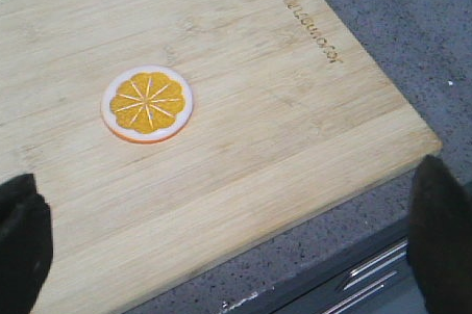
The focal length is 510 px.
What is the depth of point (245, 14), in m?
0.379
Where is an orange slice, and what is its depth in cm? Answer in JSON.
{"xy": [146, 102], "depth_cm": 32.3}
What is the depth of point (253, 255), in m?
0.287
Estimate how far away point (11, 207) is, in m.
0.088
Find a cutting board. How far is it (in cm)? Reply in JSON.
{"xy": [299, 125], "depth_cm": 32.6}
